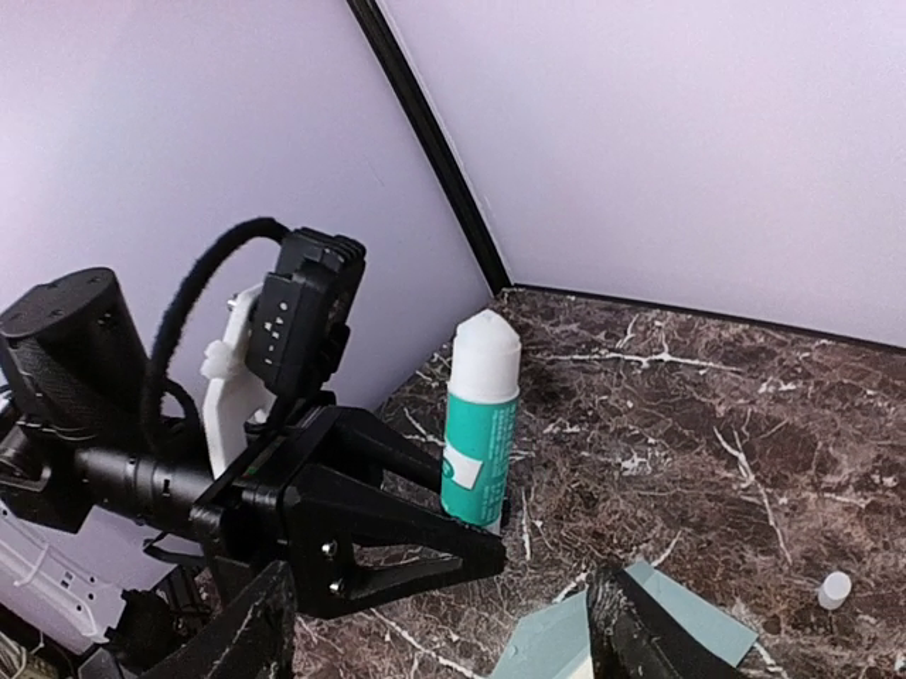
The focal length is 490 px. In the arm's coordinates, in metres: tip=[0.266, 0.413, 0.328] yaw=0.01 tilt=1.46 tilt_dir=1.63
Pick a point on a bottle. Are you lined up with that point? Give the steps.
Bottle: at (483, 388)
Going straight down, the gripper lands: below the image
Gap right in the image ≈ 0.014 m
Gap up in the image ≈ 0.065 m
Image right, in the arm's axes = (cos(yaw), sin(yaw)) = (cos(0.01), sin(0.01)) = (1.000, 0.010)
Image up, in the arm's axes = (-sin(yaw), cos(yaw)) = (-0.010, 1.000)
Move = gap right · image right + gap up · image up = 0.014 · (1.000, 0.010) + 0.065 · (-0.010, 1.000) = (0.013, 0.065) m
Target = tip + move = (0.266, 0.413) + (0.013, 0.065) = (0.279, 0.478) m
Distance to move = √(0.013² + 0.065²) = 0.066 m
Lined up (within 0.02 m)? 0.066 ≥ 0.02, so no
